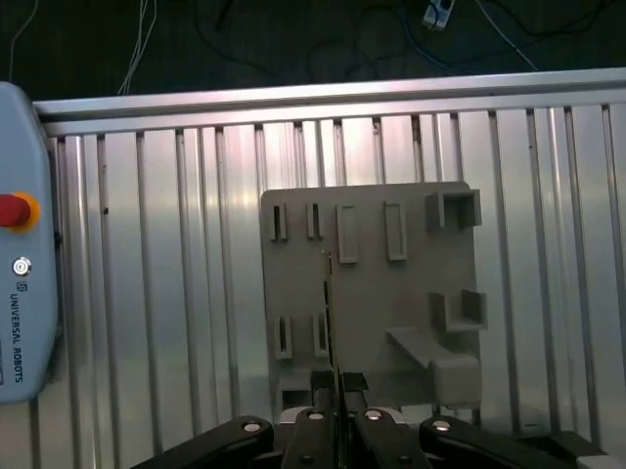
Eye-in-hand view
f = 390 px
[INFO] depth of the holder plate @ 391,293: 37.7 cm
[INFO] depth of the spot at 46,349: 35.0 cm
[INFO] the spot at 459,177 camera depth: 39.2 cm
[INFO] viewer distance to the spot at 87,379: 38.0 cm
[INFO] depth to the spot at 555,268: 38.9 cm
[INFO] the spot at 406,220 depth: 38.0 cm
